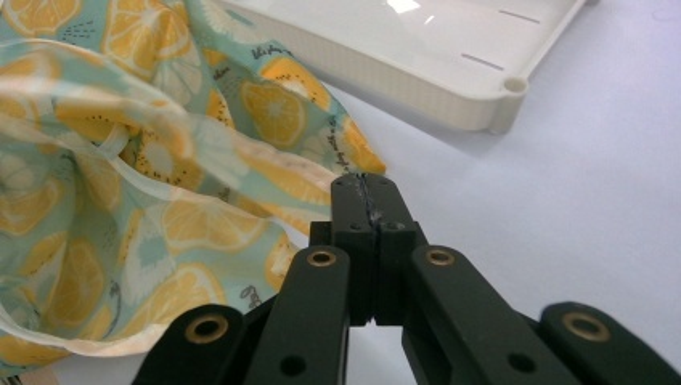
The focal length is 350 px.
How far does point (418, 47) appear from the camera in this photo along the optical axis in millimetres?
297

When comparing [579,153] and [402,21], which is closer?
[579,153]

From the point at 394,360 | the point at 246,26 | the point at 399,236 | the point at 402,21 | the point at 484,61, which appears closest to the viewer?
the point at 399,236

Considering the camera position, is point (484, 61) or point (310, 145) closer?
point (310, 145)

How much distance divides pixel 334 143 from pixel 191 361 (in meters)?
0.188

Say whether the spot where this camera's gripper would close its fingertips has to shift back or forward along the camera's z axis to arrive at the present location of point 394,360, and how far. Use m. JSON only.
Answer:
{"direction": "forward", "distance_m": 0.073}

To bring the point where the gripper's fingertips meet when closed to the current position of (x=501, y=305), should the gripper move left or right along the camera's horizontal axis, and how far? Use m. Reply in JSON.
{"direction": "right", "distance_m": 0.019}

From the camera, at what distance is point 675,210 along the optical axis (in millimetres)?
198

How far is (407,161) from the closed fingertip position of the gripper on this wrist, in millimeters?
143

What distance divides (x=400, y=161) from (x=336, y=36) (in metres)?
0.150

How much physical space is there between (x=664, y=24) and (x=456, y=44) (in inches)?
6.14

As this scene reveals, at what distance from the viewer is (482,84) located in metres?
0.265

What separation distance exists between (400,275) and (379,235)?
11mm

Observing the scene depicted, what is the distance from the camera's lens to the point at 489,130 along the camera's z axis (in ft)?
0.811

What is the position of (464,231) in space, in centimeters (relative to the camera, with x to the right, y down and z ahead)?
(7.7, 2.4, 21.4)

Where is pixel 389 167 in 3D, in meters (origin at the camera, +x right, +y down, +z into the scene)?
(0.035, -0.017, 0.247)

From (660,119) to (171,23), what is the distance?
1.016 feet

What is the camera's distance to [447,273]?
0.228 ft

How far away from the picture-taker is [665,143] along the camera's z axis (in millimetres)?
221

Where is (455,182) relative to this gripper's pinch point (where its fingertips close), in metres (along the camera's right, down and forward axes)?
(0.068, -0.013, 0.120)

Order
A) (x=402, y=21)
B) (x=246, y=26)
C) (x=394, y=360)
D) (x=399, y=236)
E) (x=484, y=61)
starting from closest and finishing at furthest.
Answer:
1. (x=399, y=236)
2. (x=394, y=360)
3. (x=246, y=26)
4. (x=484, y=61)
5. (x=402, y=21)

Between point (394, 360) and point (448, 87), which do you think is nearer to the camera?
point (394, 360)

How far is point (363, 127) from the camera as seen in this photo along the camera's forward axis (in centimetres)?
26.8

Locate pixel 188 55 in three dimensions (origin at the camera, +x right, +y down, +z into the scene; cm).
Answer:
(-8.4, -7.7, 19.4)

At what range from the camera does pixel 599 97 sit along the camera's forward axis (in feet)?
0.811

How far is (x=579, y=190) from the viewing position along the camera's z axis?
21.4cm

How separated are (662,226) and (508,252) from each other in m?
0.085
